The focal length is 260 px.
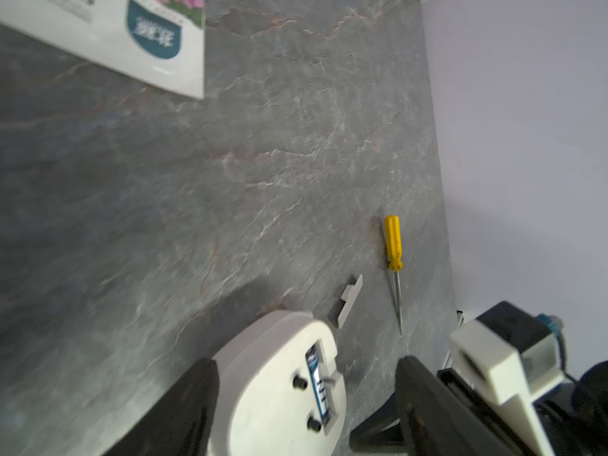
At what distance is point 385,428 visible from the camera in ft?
0.66

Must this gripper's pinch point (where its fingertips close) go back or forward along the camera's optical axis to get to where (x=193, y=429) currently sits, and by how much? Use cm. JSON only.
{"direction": "back", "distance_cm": 1.7}

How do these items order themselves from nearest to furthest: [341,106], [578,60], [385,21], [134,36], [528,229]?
[134,36], [341,106], [385,21], [578,60], [528,229]

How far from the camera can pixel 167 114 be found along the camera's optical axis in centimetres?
13.9

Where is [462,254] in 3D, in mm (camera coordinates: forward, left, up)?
(589, -363, -56)

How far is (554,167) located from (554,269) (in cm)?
18.8

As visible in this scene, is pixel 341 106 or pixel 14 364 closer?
pixel 14 364

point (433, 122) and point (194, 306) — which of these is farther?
point (433, 122)

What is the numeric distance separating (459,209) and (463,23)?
13.62 inches

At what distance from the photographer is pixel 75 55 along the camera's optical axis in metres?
0.11

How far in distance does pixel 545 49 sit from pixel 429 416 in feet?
2.08

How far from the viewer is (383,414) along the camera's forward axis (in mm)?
202

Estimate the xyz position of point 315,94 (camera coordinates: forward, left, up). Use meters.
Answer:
(0.238, -0.011, 0.117)

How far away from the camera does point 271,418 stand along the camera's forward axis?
132mm

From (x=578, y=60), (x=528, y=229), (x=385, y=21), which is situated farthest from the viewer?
(x=528, y=229)

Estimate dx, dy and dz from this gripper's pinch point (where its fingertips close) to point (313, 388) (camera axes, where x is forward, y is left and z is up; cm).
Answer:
(6.3, -0.6, -4.3)

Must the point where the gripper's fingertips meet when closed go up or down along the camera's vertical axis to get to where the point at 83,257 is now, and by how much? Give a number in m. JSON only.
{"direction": "up", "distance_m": 0.037}

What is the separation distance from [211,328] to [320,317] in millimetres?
104

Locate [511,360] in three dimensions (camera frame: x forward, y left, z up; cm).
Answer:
(12.9, -10.3, -6.2)

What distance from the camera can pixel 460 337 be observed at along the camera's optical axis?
0.502 feet

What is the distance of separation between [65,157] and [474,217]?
0.65m

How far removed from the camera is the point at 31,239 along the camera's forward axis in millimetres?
100

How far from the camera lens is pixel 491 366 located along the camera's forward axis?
0.429ft

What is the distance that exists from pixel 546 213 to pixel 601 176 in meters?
0.09

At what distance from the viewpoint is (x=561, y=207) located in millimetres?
475

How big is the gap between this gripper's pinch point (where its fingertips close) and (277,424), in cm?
6.3

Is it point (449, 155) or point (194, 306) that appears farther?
point (449, 155)
